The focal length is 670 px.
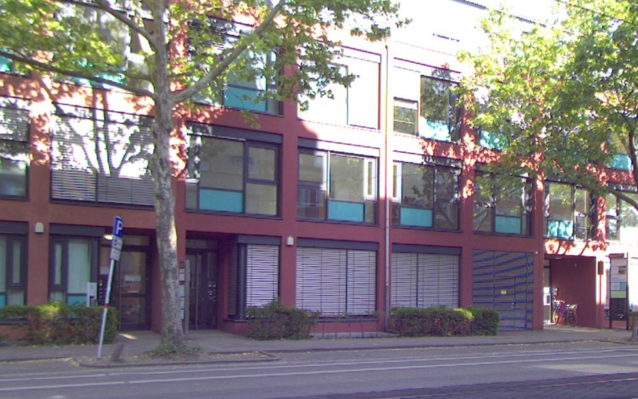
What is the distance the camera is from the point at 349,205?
2358 centimetres

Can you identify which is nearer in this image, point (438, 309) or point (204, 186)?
point (204, 186)

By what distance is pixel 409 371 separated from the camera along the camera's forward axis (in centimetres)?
1147

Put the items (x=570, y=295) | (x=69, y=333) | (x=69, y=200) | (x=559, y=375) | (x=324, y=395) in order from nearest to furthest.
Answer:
1. (x=324, y=395)
2. (x=559, y=375)
3. (x=69, y=333)
4. (x=69, y=200)
5. (x=570, y=295)

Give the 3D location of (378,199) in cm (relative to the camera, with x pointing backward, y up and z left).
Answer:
(-2392, -3, -212)

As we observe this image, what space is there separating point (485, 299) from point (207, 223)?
1155 cm

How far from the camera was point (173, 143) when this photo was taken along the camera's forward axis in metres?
20.7

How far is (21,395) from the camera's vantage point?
28.9 ft

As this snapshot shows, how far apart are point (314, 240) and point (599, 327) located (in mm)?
11338

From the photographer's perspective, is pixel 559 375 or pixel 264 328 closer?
pixel 559 375

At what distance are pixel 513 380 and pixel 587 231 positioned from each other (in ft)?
69.6

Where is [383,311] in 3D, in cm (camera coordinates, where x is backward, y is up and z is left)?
(-2334, -381, -227)

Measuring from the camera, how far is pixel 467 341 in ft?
64.1

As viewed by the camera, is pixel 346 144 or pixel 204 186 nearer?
pixel 204 186

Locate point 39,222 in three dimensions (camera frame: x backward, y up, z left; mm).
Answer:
(-18586, -621, 7561)

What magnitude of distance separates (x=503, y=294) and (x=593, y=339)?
6.26m

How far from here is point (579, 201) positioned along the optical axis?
3455 cm

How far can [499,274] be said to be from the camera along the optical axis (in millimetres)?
26303

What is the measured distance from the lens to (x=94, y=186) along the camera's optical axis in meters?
19.6

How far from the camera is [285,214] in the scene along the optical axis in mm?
22131

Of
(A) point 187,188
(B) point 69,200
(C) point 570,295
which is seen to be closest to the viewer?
(B) point 69,200

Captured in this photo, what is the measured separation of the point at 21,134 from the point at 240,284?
741 cm

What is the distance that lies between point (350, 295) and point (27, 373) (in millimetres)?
13069
